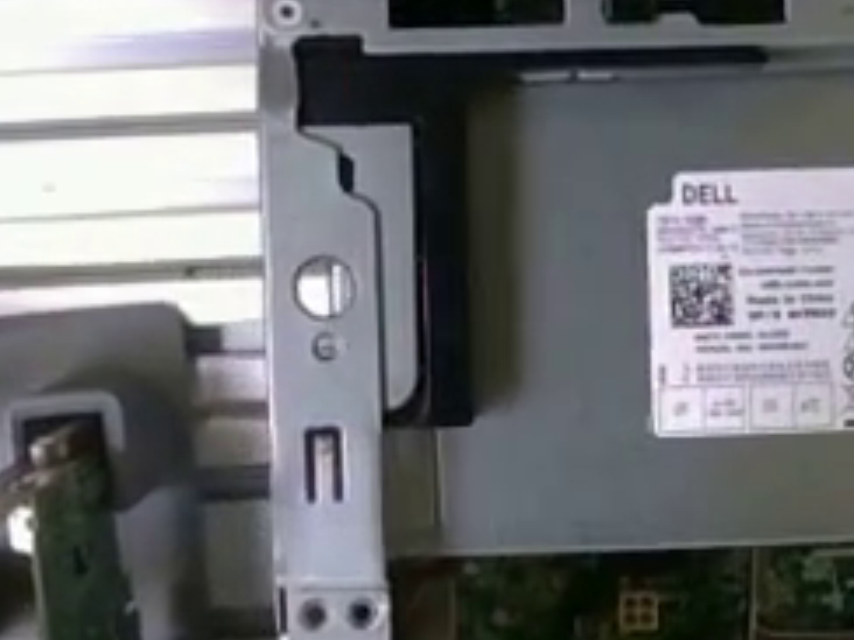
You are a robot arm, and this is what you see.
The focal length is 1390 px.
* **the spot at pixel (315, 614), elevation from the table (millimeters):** 169
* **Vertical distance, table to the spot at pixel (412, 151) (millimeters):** 167
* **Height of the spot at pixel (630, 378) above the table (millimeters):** 153
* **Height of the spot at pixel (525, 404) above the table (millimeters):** 154
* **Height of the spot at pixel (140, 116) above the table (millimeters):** 0
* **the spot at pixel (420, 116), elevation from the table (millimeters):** 165
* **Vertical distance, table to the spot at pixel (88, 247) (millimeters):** 0
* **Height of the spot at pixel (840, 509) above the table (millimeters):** 152
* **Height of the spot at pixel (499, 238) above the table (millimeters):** 154
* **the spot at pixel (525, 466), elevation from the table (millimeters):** 154
